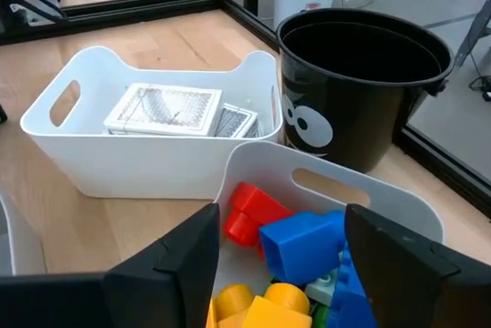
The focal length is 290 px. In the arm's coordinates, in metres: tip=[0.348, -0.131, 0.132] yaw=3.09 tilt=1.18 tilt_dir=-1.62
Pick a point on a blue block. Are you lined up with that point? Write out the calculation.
Blue block: at (303, 240)
Going straight down, the gripper lands at: (275, 294)
Gap right in the picture ≈ 0.016 m
Gap up in the picture ≈ 0.028 m
Picture right, in the arm's axes = (cos(yaw), sin(yaw)) = (cos(3.09), sin(3.09)) = (-0.999, 0.052)
Picture up, in the arm's axes = (-sin(yaw), cos(yaw)) = (-0.052, -0.999)
Move = gap right · picture right + gap up · picture up = 0.016 · (-0.999, 0.052) + 0.028 · (-0.052, -0.999) = (-0.017, -0.027) m
New position = tip + move = (0.348, -0.131) + (-0.017, -0.027) = (0.331, -0.158) m
Length of the move = √((-0.017)² + (-0.027)²) = 0.032 m
Lined up (within 0.02 m)? 0.032 ≥ 0.02, so no
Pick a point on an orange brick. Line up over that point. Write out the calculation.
Orange brick: at (268, 314)
Going straight down, the gripper lands at: (275, 294)
Gap right in the picture ≈ -0.004 m
Gap up in the picture ≈ -0.013 m
Picture right, in the arm's axes = (cos(yaw), sin(yaw)) = (cos(3.09), sin(3.09)) = (-0.999, 0.052)
Picture up, in the arm's axes = (-sin(yaw), cos(yaw)) = (-0.052, -0.999)
Move = gap right · picture right + gap up · picture up = -0.004 · (-0.999, 0.052) + (-0.013) · (-0.052, -0.999) = (0.005, 0.013) m
New position = tip + move = (0.348, -0.131) + (0.005, 0.013) = (0.353, -0.118) m
Length of the move = √(0.005² + 0.013²) = 0.014 m
Lined up to begin with (within 0.02 m)? 0.014 < 0.02, so yes
